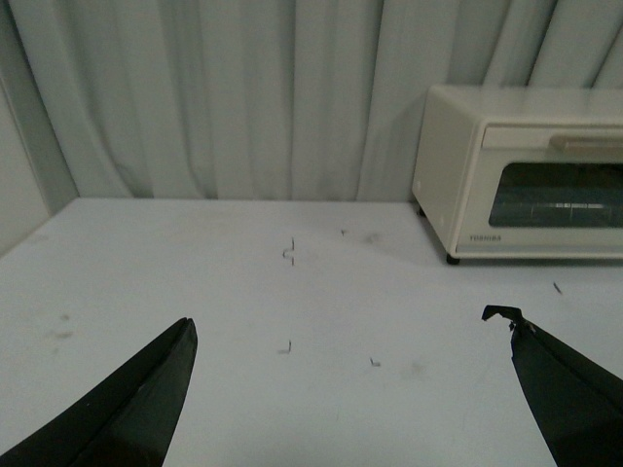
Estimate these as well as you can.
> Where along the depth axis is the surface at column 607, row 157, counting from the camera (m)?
0.440
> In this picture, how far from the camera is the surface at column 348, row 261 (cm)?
56.1
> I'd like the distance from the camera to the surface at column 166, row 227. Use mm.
615
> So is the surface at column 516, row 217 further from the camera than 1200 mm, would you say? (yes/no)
No
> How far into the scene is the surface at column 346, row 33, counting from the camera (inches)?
21.1
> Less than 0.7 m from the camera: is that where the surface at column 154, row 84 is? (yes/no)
Yes
